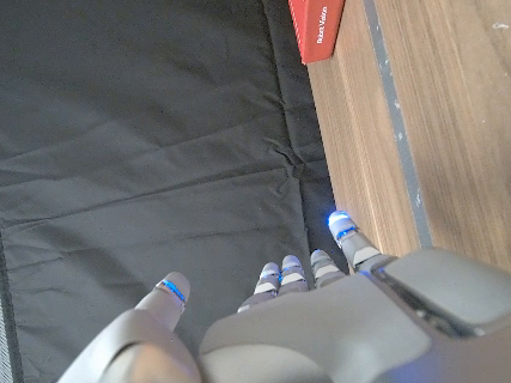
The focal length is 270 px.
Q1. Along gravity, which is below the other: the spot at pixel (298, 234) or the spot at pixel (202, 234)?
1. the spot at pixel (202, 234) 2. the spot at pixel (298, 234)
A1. 2. the spot at pixel (298, 234)

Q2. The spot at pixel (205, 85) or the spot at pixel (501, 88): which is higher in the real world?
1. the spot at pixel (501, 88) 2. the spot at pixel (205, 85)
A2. 2. the spot at pixel (205, 85)

